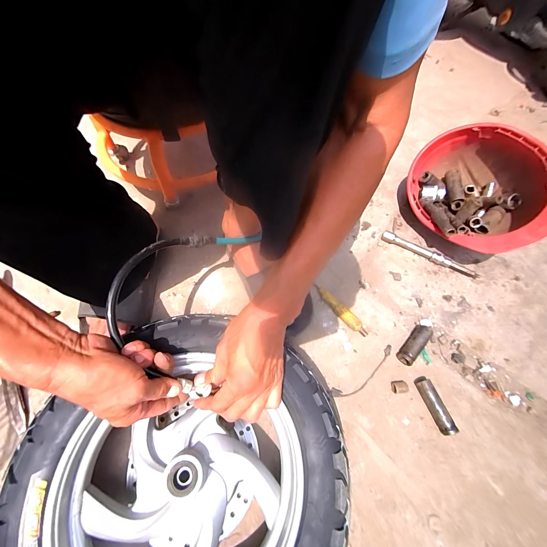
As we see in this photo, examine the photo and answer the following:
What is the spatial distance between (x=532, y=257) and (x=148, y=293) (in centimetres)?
81.4

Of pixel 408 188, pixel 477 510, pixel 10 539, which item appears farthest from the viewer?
pixel 408 188

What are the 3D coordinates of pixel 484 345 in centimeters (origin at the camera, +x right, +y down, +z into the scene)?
(38.7, 13.2, 47.5)

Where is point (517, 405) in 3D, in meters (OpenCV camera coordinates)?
(0.408, 0.220, 0.432)

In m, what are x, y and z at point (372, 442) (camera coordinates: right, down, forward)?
(0.150, 0.257, 0.394)

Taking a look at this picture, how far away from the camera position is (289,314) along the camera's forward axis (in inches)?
12.34

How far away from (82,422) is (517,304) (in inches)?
29.77

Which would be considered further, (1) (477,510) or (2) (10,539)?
(1) (477,510)

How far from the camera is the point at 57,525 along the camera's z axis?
265 mm

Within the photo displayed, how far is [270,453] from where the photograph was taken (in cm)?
38.4

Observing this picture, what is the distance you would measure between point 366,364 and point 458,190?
1.485 ft

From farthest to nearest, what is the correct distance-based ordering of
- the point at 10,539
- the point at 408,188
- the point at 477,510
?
the point at 408,188 > the point at 477,510 > the point at 10,539

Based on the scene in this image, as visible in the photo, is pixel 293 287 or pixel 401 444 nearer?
pixel 293 287

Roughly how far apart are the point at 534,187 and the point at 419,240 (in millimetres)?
209

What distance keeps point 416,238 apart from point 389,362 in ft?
1.007

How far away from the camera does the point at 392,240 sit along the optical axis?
0.578m

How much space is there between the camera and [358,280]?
53.4 cm

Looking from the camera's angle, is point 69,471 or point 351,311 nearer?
point 69,471

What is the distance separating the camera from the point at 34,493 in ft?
0.903

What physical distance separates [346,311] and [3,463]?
56.0 cm

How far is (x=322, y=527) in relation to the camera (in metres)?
0.284

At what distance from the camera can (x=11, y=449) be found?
361 mm

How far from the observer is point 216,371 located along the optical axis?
314 mm
